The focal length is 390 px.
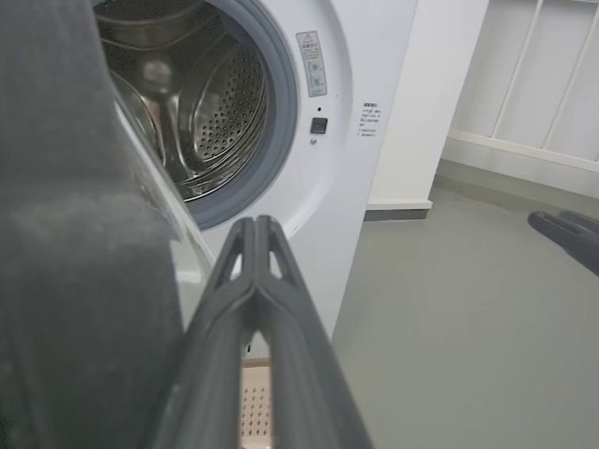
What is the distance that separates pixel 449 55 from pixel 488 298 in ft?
2.31

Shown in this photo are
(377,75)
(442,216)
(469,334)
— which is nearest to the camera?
(377,75)

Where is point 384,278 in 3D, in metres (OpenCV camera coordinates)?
(0.223, 0.143, 1.078)

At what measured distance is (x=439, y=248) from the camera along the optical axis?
4.111 ft

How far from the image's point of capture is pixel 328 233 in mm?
612

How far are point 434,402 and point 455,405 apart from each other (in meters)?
0.04

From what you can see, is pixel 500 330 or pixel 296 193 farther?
pixel 500 330

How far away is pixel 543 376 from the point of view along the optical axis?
85.4 centimetres

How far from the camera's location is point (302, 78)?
1.637 ft

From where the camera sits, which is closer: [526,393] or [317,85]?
[317,85]

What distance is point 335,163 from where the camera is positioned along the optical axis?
0.57m

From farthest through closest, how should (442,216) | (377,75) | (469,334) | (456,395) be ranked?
(442,216) > (469,334) > (456,395) > (377,75)

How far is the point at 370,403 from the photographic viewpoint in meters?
0.73

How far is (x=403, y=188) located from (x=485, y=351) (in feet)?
2.09

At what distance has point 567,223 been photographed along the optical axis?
0.23 meters

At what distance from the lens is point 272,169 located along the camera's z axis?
550 mm

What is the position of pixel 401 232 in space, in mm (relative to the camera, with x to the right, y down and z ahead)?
(330, 27, 1313)

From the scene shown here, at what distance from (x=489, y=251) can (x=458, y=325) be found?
43.8 cm

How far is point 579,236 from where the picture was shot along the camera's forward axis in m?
0.22

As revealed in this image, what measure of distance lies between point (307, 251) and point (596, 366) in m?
0.74

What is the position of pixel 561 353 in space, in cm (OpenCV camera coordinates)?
(58.3, 28.8, 92.2)

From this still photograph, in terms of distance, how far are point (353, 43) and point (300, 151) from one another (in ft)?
0.51
